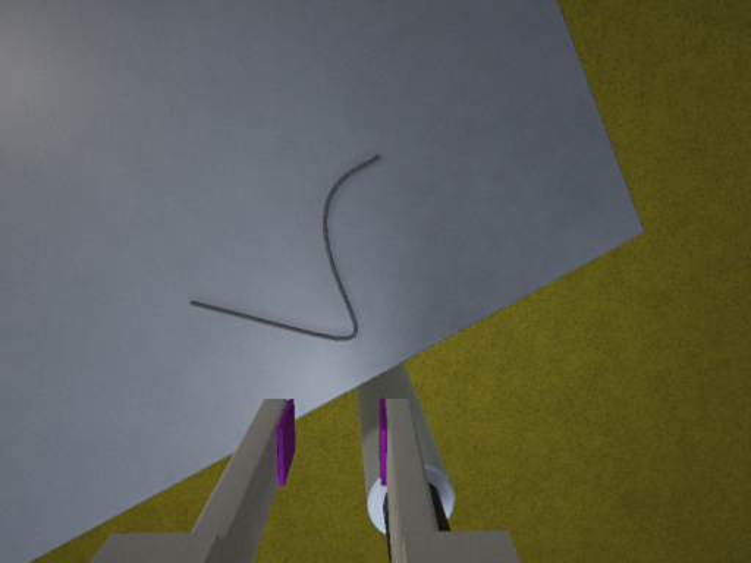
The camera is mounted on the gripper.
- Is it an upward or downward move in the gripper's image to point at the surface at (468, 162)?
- Up
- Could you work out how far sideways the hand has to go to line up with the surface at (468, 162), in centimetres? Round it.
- Right: 10 cm
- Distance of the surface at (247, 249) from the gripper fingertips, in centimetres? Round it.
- 28 cm
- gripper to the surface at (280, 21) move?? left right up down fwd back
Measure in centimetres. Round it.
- Left: 6 cm / up: 22 cm / forward: 26 cm
